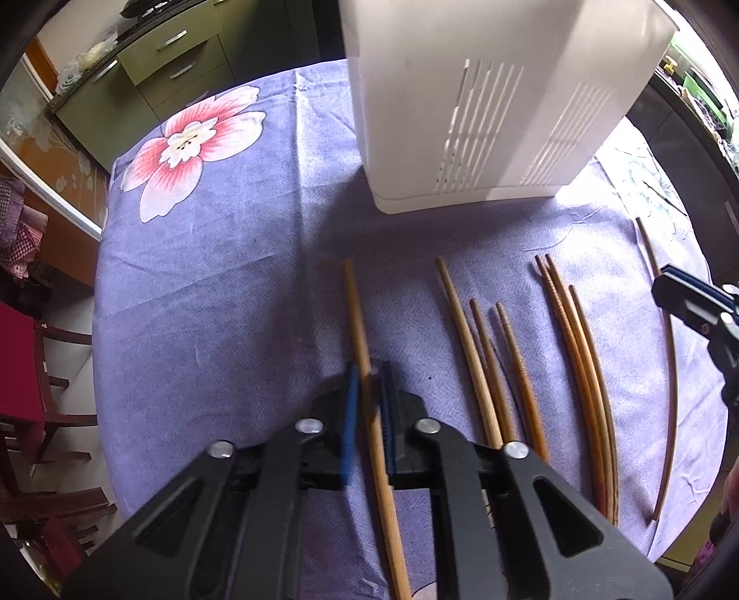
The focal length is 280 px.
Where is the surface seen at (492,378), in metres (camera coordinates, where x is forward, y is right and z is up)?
(0.124, 0.060, -0.037)

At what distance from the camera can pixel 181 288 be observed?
14.6 cm

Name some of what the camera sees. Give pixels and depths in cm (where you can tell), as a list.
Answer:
- purple flowered cloth (208, 300): 14.2 cm
- red chair (28, 369)
- tall white slotted utensil holder (485, 106): 8.1 cm

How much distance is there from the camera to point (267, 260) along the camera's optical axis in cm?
14.7

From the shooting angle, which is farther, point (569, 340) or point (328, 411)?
point (569, 340)

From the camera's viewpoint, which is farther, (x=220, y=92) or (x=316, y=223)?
(x=220, y=92)

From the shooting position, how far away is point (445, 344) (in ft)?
0.431

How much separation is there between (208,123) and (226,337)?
20.7 cm

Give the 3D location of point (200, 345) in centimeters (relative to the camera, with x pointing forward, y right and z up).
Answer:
(13.6, -9.1, -2.4)

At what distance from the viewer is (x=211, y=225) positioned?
0.157 metres

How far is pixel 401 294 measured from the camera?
139 mm

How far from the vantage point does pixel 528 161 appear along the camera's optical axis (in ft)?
0.377

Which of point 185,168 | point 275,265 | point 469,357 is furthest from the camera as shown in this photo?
point 185,168

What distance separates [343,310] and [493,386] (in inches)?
3.23

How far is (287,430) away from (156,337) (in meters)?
0.123

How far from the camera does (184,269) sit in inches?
5.87

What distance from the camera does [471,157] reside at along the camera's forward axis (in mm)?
111

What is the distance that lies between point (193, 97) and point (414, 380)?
1725mm
